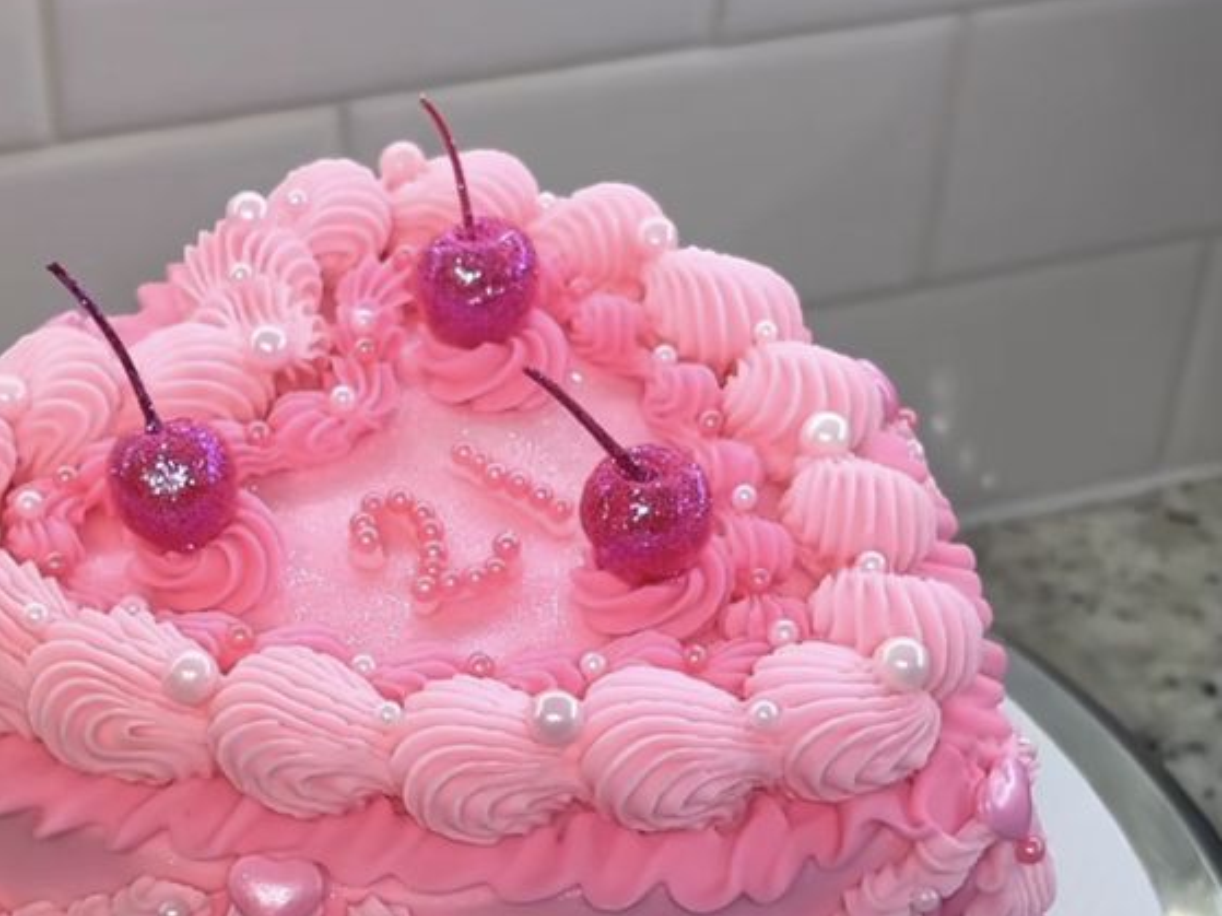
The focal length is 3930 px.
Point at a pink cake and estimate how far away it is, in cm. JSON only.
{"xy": [407, 831], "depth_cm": 64.1}
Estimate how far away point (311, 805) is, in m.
0.638
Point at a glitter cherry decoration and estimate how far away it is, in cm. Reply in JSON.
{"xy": [162, 460], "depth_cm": 66.0}
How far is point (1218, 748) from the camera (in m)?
0.877
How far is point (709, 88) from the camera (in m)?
0.873
